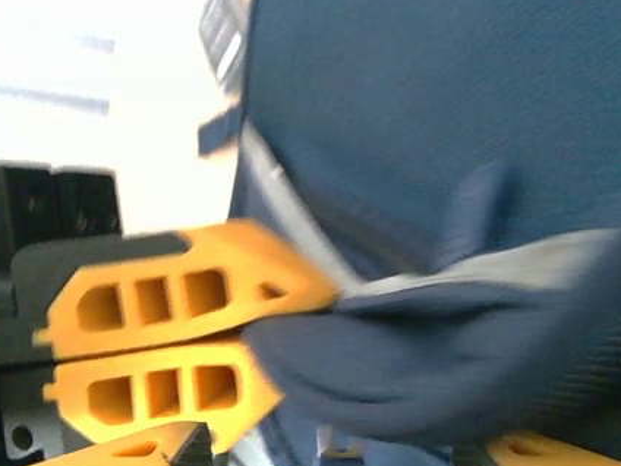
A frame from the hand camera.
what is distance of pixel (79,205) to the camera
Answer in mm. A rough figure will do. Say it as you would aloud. one hundred seventy-eight millimetres
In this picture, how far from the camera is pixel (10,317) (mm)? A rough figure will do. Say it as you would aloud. one hundred thirty-one millimetres
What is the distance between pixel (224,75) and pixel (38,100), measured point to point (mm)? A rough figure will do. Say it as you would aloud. three hundred forty-six millimetres
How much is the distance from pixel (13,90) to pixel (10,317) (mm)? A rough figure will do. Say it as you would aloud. six hundred eighteen millimetres
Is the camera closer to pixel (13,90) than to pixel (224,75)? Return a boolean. false
